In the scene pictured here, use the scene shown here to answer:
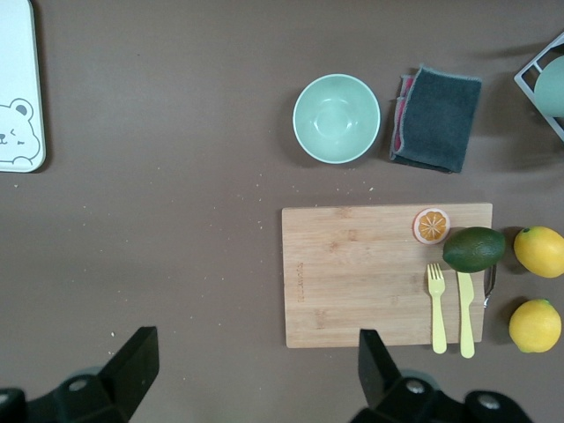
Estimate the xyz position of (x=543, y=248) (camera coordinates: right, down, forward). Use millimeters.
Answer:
(381, 53, 496)

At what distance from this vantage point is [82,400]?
9.8 cm

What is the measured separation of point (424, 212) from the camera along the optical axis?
52.4 centimetres

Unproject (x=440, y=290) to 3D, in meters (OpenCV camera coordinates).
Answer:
(0.247, 0.123, 0.538)

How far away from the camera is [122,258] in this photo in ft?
1.85

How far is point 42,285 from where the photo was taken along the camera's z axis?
574 millimetres

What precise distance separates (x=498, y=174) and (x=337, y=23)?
1.111ft

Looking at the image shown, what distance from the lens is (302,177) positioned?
0.54 metres

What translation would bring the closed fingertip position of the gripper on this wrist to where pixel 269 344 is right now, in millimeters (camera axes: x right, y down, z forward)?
(-15, 166, 423)

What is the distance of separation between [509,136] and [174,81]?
0.52 m

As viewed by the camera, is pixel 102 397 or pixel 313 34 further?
pixel 313 34

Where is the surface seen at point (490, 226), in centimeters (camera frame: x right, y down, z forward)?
(32.2, 2.0, 52.9)

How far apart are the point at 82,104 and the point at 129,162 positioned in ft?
0.36

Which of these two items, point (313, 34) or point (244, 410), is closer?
point (313, 34)

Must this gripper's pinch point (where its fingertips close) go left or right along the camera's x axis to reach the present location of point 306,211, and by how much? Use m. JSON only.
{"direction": "right", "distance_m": 0.045}

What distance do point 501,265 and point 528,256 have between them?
50mm

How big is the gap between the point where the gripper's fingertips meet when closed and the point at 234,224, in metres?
0.40

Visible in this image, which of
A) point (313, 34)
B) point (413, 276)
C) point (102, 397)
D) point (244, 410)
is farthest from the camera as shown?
point (244, 410)

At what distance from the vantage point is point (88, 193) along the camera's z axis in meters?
0.55

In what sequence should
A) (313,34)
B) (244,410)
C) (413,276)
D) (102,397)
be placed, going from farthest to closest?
(244,410), (413,276), (313,34), (102,397)

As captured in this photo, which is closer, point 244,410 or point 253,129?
point 253,129

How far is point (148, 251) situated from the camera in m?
0.56

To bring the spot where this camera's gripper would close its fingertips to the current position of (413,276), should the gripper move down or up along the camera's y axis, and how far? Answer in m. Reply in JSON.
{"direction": "down", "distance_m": 0.042}

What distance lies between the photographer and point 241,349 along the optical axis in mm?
589

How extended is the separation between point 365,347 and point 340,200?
1.369 feet

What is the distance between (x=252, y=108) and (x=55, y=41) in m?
0.31

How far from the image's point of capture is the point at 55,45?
1.658 ft
